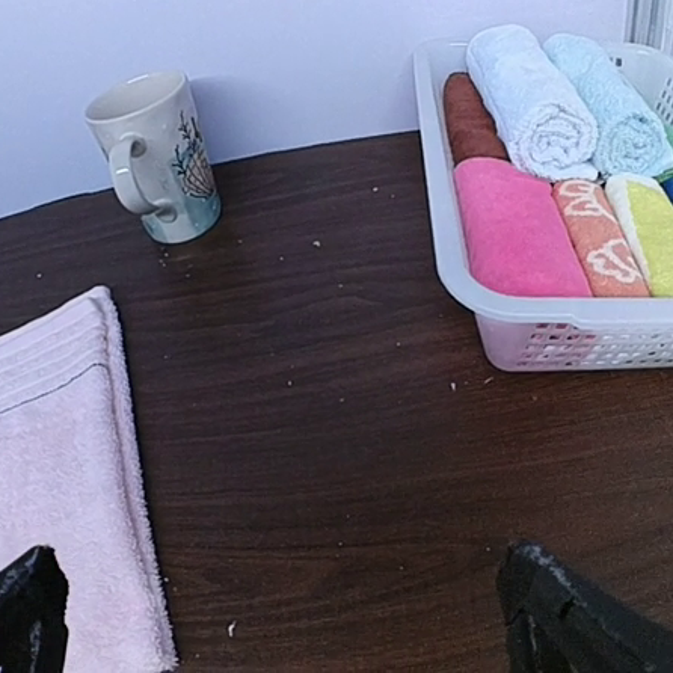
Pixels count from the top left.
> Is the pink towel @ (43, 468) sitting left or right of the fingertips?
left
> Looking down the gripper's axis, how far ahead of the tips is the pink towel @ (43, 468)?
17.6 centimeters
